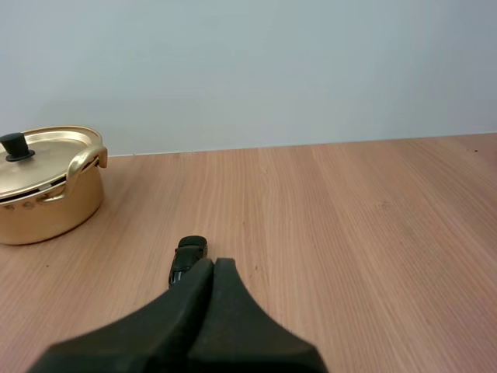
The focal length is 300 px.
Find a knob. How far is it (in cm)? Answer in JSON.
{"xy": [14, 143], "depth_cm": 32.2}
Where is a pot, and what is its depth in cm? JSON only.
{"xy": [50, 182], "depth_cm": 29.5}
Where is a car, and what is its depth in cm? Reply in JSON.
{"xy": [192, 246], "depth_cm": 28.5}
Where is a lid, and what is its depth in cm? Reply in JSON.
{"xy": [29, 167], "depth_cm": 31.7}
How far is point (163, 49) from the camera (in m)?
0.400
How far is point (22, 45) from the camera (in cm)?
39.2
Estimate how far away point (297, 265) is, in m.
0.282
